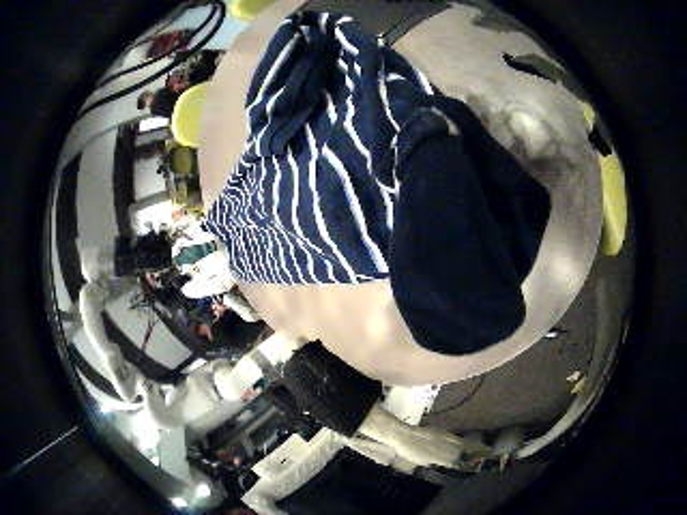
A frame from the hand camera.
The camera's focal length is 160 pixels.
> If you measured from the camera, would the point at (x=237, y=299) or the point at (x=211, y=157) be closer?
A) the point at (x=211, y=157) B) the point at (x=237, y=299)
A) the point at (x=211, y=157)
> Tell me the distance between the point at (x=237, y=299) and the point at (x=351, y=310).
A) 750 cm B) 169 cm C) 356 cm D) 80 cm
B) 169 cm
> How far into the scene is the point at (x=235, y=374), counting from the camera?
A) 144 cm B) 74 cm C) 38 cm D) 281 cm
C) 38 cm
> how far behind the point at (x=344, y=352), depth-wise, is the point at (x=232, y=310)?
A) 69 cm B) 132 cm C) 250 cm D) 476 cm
B) 132 cm
